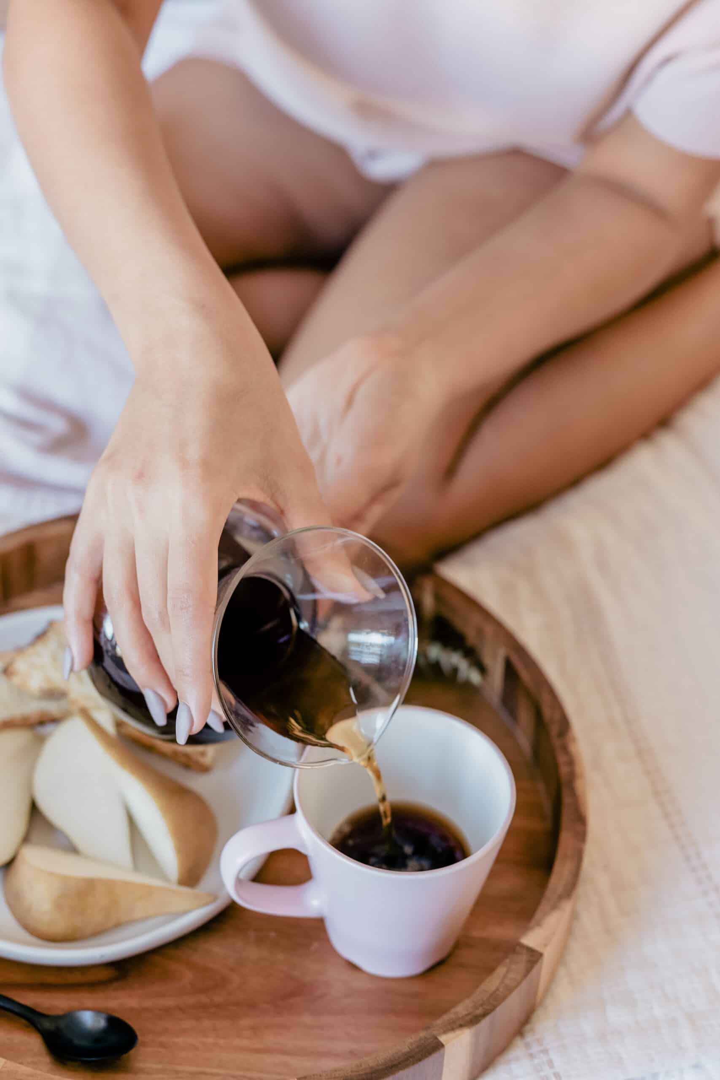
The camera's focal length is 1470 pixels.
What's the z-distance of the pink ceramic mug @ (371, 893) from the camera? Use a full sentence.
The estimated depth of the pink ceramic mug @ (371, 893) from the camera is 56.8 centimeters.
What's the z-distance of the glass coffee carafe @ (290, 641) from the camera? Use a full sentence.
The estimated depth of the glass coffee carafe @ (290, 641) from the camera is 62.8 centimeters.
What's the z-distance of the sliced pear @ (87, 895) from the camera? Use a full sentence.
The estimated depth of the sliced pear @ (87, 895) from the camera is 59.8 centimeters.
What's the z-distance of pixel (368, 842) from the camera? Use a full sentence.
The estimated depth of pixel (368, 842) from the camera is 63.1 centimeters.
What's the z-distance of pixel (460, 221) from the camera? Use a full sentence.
The estimated depth of pixel (460, 221) from the camera is 94.0 centimeters.
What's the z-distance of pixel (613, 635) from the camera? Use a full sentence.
The estimated depth of pixel (613, 635) from the camera is 81.7 centimeters.
